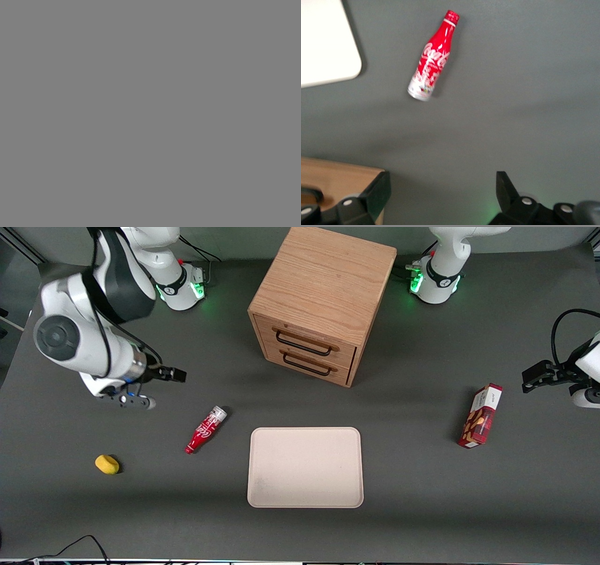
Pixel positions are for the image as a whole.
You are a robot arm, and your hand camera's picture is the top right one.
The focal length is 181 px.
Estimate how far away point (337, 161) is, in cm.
48.6
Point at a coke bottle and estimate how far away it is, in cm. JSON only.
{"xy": [433, 57], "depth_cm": 35.4}
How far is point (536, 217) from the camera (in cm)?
8.6
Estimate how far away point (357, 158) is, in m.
0.485
